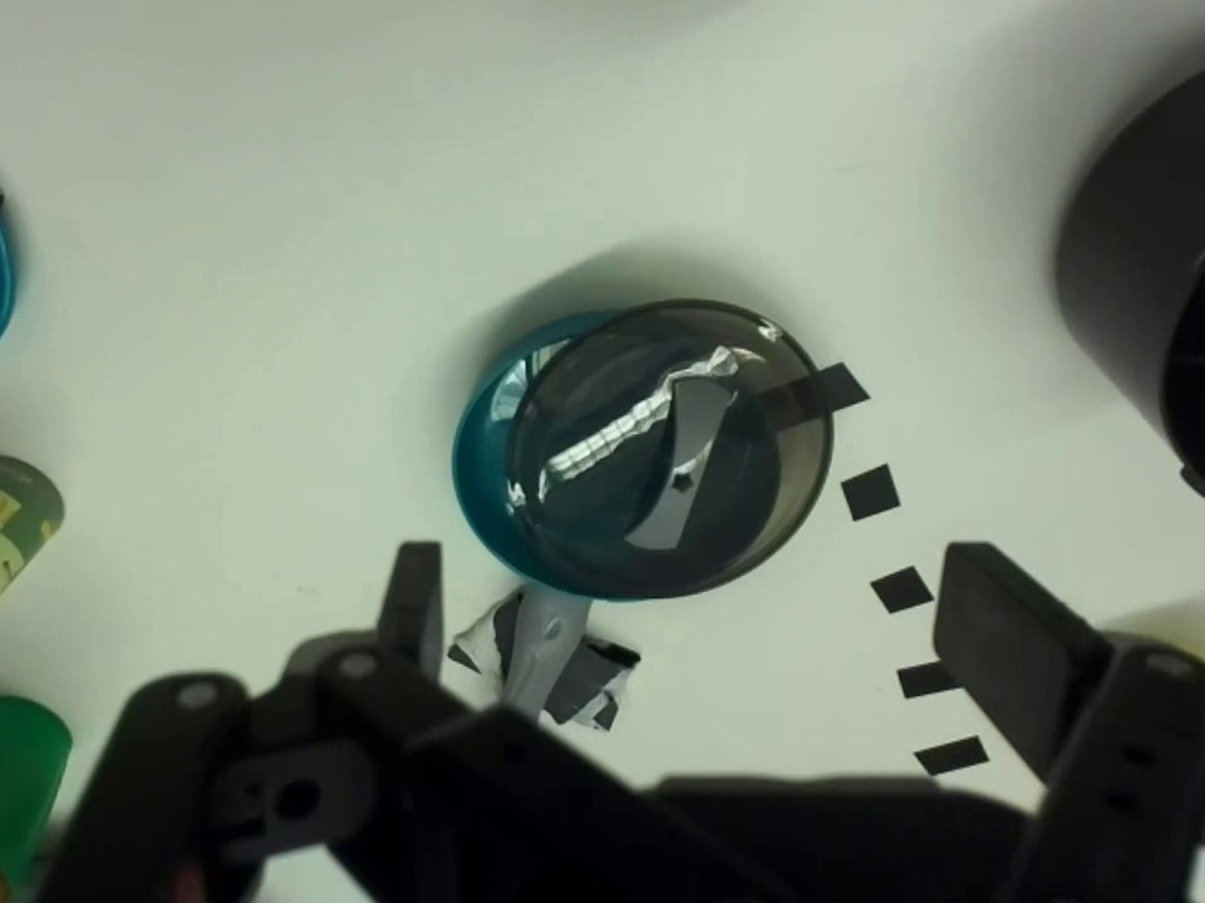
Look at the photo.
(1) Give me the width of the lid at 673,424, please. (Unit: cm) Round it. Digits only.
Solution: 11
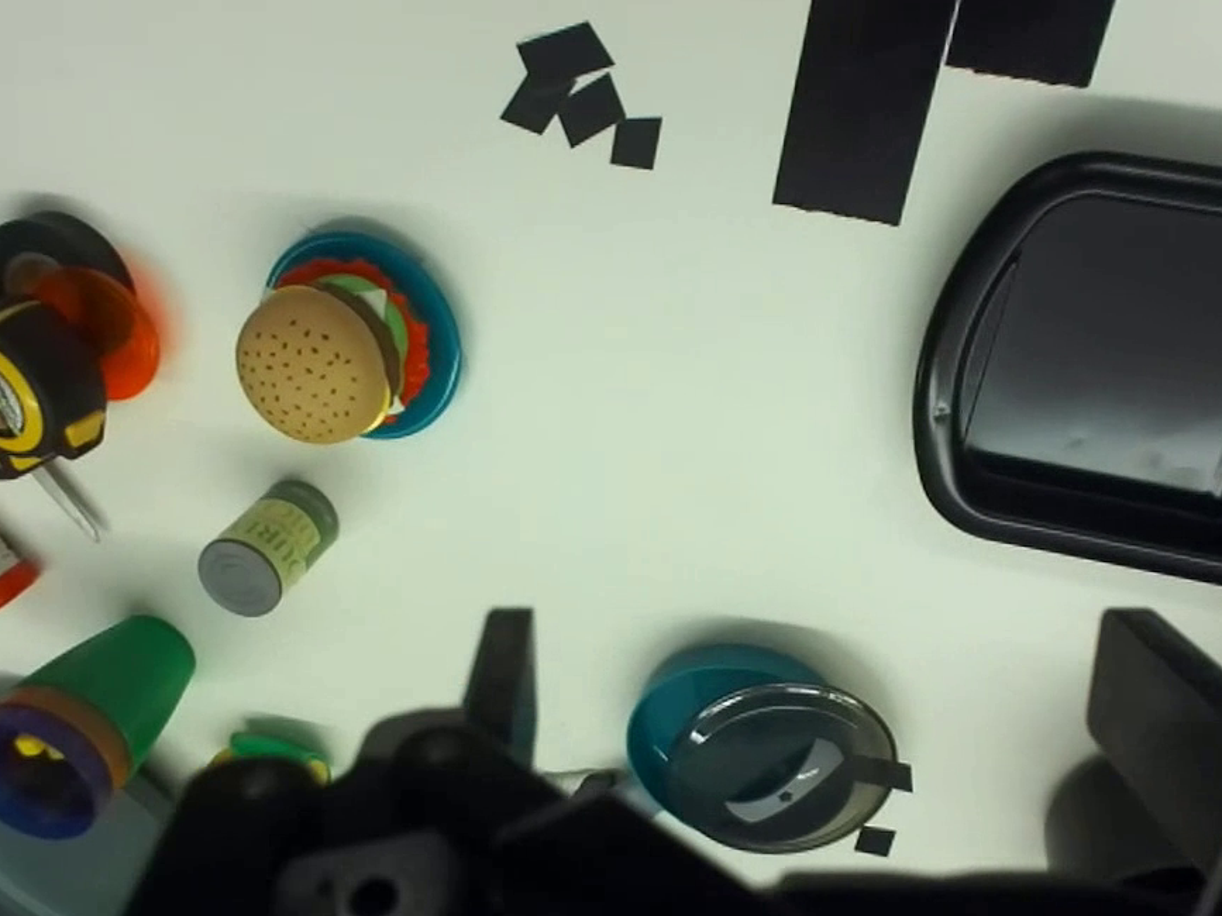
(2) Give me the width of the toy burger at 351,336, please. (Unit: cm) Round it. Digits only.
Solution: 9
